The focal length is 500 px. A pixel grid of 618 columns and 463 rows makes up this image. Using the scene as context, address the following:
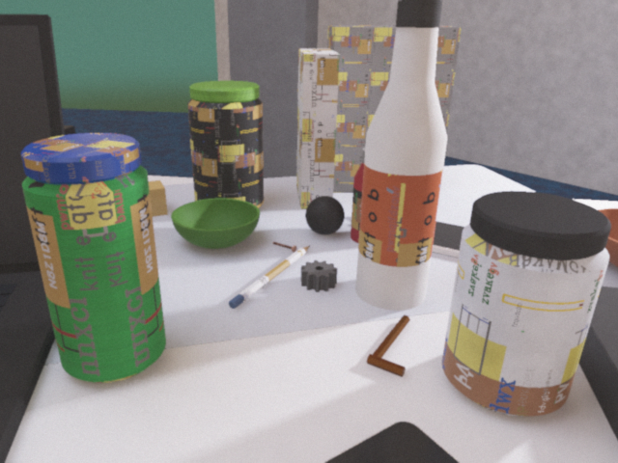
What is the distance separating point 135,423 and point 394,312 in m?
0.215

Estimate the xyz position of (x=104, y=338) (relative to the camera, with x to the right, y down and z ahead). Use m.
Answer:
(-0.126, 0.066, 0.299)

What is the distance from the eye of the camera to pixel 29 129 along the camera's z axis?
407 mm

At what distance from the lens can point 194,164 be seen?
575 millimetres

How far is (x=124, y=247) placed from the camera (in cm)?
28.6

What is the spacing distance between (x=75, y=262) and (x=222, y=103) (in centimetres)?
30.3

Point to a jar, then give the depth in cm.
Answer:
(96, 253), 27.7 cm

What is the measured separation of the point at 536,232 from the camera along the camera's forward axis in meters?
0.259

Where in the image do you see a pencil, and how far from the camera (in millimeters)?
(266, 278), 440 millimeters

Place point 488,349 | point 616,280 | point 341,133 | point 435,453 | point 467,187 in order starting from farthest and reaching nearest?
point 467,187
point 341,133
point 616,280
point 488,349
point 435,453

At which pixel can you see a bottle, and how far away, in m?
(403,168), 0.363 m

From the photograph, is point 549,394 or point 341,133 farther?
point 341,133

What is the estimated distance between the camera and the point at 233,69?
221.0cm

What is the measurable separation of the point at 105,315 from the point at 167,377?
6.4cm

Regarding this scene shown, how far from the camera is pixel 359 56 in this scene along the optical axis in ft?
1.993

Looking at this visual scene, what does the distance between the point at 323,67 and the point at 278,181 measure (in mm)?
208

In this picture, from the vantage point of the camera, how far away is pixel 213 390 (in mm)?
317

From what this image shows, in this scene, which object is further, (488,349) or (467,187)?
(467,187)

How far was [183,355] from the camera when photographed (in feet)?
1.142

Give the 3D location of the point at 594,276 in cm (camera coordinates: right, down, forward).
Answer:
(14.9, 2.3, 26.7)
